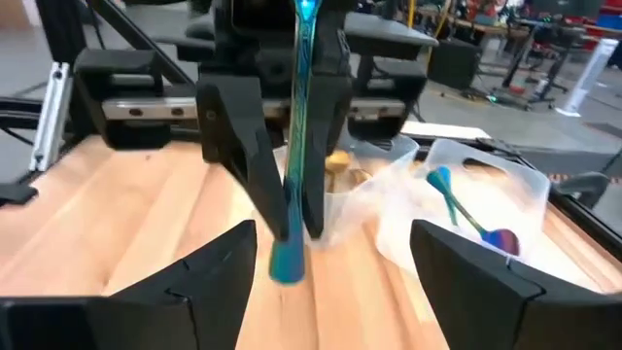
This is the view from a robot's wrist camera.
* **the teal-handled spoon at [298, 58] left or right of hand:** left
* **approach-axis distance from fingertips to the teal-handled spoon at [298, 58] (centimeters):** 5.5
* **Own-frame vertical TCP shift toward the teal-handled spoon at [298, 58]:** up
